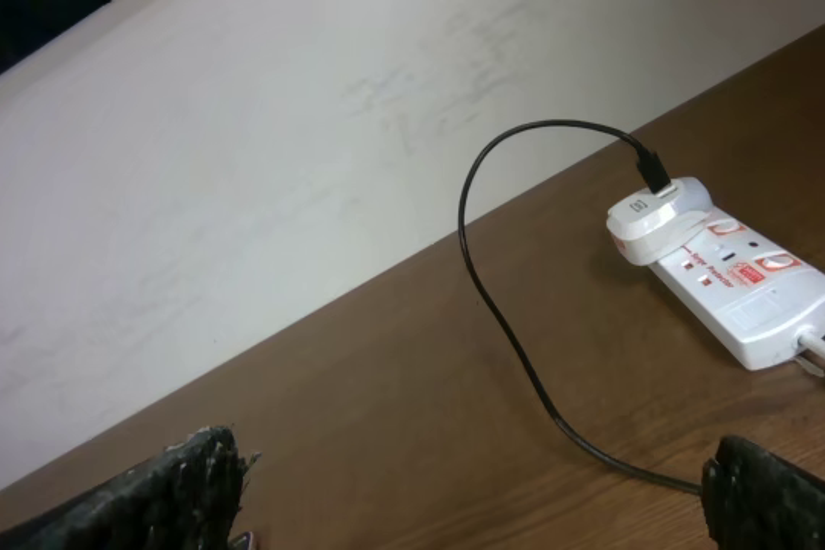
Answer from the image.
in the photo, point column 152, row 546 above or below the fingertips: Below.
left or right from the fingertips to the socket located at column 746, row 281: Right.
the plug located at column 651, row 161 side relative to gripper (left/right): Right.
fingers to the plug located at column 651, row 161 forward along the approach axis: 28.1 centimeters.
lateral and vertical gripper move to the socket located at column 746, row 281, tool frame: Right by 16.2 centimeters / down by 5.9 centimeters.
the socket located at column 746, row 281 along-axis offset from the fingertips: 20.2 centimeters.
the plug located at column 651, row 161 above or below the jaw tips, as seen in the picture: Above.
